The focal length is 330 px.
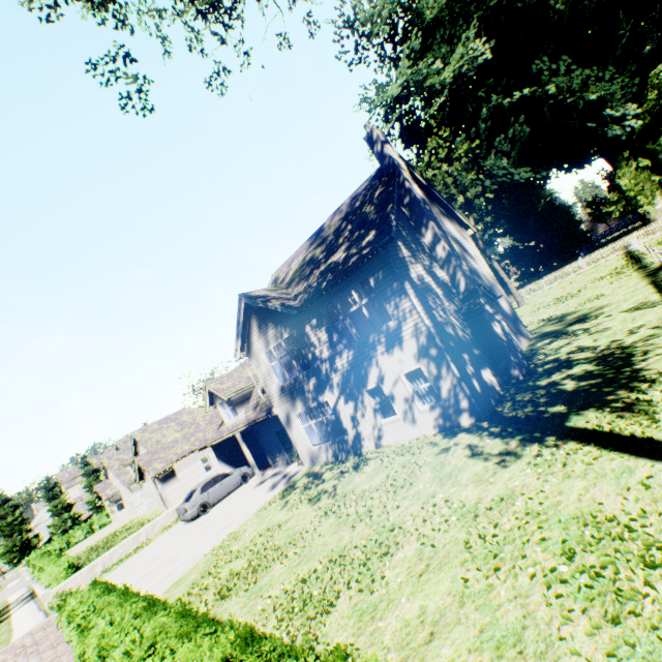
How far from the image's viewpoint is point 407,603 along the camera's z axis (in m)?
5.50

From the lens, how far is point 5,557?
49.4 metres

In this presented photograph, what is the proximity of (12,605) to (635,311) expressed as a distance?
42.5 meters

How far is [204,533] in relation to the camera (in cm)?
1588

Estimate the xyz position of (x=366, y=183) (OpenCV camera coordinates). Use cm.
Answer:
(177, -733, 1645)

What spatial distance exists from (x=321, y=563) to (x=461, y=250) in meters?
15.1

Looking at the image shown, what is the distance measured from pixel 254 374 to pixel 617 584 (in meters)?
20.2

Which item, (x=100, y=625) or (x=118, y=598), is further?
(x=118, y=598)

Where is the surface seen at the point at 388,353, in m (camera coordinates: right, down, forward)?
(2.19, 0.85, 12.62)

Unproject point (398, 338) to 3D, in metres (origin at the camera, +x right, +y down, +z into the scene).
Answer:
(2.50, 0.29, 12.20)

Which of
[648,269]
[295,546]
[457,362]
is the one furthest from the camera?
[648,269]

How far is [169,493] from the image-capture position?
91.7 feet

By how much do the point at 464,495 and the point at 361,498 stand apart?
3.74m

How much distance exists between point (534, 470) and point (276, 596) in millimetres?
6449

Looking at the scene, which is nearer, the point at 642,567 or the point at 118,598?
the point at 642,567

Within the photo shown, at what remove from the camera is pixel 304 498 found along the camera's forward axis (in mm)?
12961

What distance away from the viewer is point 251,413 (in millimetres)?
19719

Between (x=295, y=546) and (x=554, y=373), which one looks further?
(x=554, y=373)

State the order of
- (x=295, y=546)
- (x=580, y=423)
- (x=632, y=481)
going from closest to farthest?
1. (x=632, y=481)
2. (x=580, y=423)
3. (x=295, y=546)

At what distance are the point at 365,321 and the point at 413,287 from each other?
6.24 meters

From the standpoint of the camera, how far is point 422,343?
11680 millimetres

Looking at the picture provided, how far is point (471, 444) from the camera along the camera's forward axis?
984 centimetres

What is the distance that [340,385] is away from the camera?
14.5 m
